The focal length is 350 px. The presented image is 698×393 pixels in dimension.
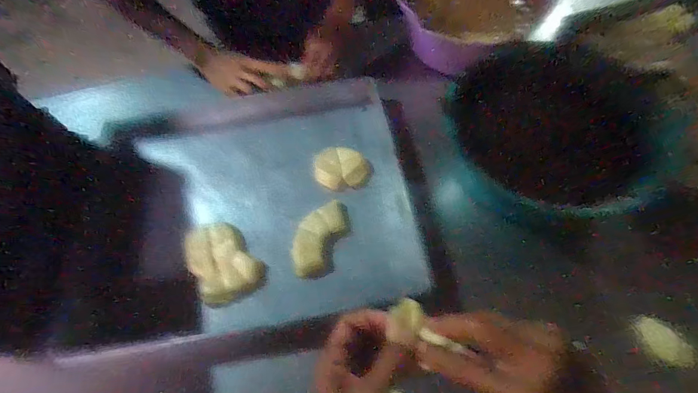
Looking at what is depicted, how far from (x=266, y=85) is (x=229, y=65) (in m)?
0.08

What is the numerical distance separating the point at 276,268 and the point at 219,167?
0.724ft

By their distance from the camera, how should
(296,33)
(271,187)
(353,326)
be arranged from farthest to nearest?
(296,33), (271,187), (353,326)

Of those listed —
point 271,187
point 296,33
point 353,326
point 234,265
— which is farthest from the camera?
point 296,33

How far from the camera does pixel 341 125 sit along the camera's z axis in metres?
0.67

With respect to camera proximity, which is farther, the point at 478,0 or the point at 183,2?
the point at 478,0

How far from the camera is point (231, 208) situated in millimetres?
600

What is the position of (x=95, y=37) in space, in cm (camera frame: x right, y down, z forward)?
(-45.6, -28.6, 63.4)

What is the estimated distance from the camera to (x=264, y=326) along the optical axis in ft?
1.65

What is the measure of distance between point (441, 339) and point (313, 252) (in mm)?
296

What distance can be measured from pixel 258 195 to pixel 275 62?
0.27 metres

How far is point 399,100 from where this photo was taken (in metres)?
0.67

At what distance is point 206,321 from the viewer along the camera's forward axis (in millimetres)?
504

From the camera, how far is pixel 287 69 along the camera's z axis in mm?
695

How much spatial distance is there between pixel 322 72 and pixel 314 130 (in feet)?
0.42

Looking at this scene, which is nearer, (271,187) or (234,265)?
(234,265)

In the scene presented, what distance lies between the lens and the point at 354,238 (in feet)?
1.85

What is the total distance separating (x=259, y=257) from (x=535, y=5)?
708 mm

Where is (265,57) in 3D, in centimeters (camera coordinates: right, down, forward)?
(-16.5, -27.3, 69.0)

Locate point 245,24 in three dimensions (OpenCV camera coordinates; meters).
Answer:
(-0.202, -0.335, 0.684)

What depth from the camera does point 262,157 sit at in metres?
0.64

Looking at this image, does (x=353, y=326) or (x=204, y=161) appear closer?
(x=353, y=326)

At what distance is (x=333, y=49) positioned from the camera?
69.6 centimetres
